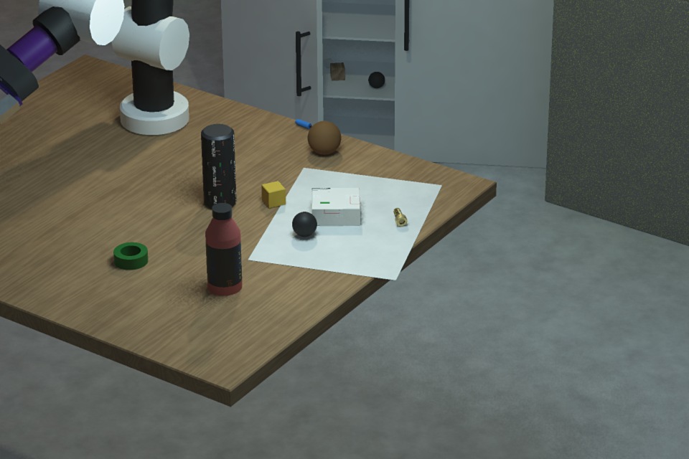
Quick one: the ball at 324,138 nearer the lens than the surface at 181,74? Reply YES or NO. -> YES
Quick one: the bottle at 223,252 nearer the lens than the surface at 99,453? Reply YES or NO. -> YES
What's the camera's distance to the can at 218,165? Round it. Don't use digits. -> three hundred fifty-seven centimetres
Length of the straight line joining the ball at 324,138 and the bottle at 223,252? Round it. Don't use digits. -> forty-six centimetres
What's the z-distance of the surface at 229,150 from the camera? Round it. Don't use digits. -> three hundred fifty-seven centimetres
